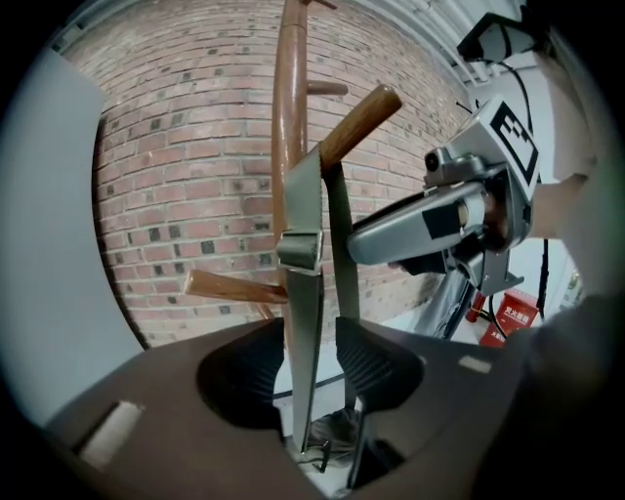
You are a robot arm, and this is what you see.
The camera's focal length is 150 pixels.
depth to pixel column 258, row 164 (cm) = 38.5
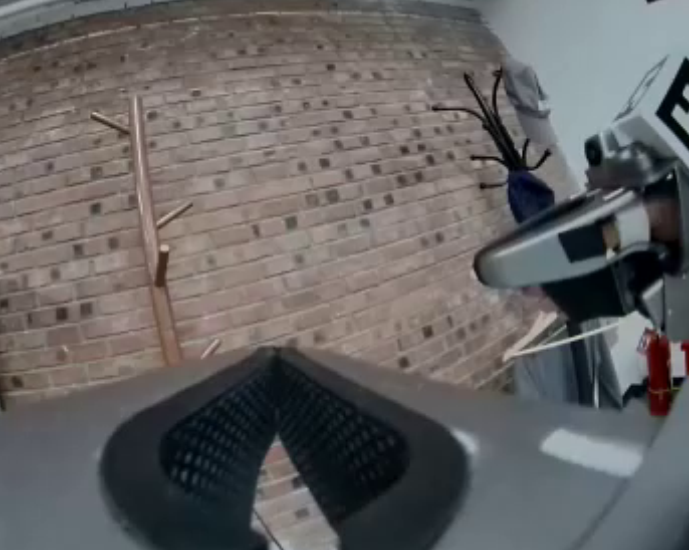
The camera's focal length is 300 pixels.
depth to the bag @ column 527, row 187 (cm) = 87.6
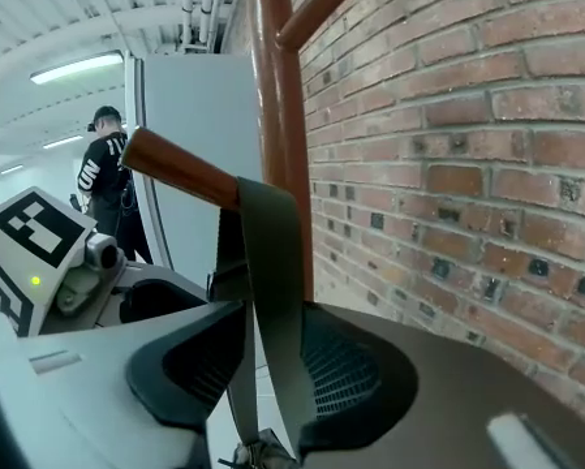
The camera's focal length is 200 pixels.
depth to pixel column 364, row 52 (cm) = 34.0
